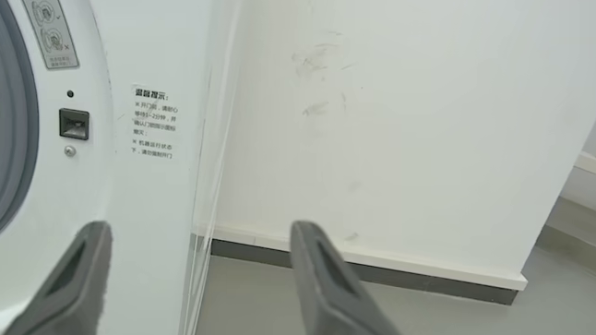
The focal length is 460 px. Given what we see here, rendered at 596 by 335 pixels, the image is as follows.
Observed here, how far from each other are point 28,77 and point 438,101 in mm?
761

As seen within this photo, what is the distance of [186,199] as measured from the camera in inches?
12.82

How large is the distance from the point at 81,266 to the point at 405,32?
2.822 ft

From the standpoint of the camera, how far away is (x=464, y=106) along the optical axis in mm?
929

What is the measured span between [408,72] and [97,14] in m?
0.71

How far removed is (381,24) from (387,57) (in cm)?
5.9

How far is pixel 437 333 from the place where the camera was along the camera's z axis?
37.49 inches

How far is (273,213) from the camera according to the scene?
39.40 inches

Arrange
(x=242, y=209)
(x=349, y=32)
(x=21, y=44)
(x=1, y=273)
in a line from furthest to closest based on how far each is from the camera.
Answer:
(x=242, y=209) → (x=349, y=32) → (x=1, y=273) → (x=21, y=44)

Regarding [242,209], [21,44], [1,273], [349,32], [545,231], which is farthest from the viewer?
[545,231]

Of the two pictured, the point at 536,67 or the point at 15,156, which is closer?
the point at 15,156

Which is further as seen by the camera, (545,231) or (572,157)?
(545,231)

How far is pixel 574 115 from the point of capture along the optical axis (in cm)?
94.3

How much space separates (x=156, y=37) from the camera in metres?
0.28

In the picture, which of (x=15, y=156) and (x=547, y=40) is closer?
(x=15, y=156)

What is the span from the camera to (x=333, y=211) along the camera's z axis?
1000 millimetres

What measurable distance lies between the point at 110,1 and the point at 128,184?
0.404 ft

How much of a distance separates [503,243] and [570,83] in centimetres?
32.5

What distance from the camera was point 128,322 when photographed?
0.37m

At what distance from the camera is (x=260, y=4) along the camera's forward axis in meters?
0.84

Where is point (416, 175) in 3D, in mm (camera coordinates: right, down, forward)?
(226, 18, 975)

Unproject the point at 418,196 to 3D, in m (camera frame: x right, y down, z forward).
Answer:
(0.234, 0.059, 0.990)

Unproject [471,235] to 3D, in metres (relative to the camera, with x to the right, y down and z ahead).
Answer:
(0.348, 0.142, 1.025)
